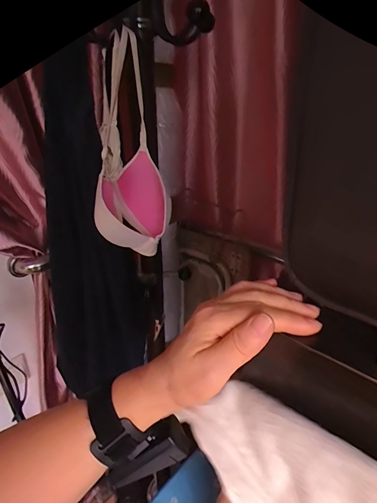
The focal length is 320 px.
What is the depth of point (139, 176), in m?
0.49
